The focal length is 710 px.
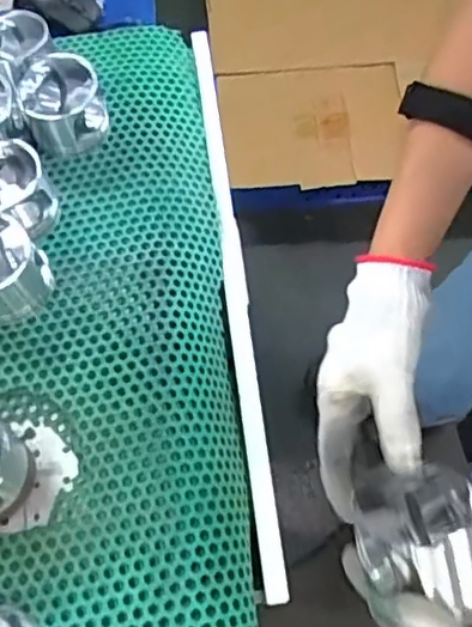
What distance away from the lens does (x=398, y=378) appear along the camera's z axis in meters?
0.440

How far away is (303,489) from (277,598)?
65.0 cm

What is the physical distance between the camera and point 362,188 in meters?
1.453

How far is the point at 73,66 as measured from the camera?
0.700m

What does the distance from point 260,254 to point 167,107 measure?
735mm

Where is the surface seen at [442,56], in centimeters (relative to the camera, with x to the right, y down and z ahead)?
(13.3, -16.5, 44.4)

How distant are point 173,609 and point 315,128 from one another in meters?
1.037

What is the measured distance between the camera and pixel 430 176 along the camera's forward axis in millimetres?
463

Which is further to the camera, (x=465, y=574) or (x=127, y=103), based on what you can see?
(x=127, y=103)

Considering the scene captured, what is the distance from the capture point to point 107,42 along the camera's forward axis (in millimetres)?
792

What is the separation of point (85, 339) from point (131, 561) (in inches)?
7.44

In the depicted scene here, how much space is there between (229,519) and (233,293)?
9.24 inches

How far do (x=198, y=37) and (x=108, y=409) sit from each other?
464 millimetres

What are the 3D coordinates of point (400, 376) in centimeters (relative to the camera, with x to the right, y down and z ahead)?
(10.0, 3.7, 44.0)

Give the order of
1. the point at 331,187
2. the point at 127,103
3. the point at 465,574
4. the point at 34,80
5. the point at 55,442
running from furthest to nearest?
the point at 331,187
the point at 127,103
the point at 34,80
the point at 55,442
the point at 465,574

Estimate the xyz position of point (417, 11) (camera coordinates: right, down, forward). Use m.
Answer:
(0.487, -0.811, 1.837)

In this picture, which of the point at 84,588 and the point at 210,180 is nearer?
the point at 84,588

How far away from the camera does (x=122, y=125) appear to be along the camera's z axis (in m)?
0.737

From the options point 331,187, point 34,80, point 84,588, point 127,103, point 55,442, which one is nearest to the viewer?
point 84,588

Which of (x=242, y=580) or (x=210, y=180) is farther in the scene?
(x=210, y=180)

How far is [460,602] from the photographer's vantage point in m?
0.410

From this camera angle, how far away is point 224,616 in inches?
22.21

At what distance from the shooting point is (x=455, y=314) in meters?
0.740
